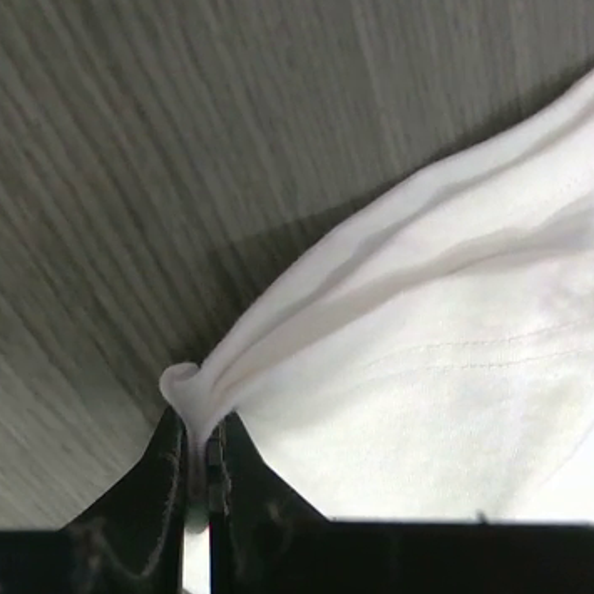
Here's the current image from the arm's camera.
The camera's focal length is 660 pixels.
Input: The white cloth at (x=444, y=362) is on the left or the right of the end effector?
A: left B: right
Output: B
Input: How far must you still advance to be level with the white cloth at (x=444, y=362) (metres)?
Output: 0.016 m.
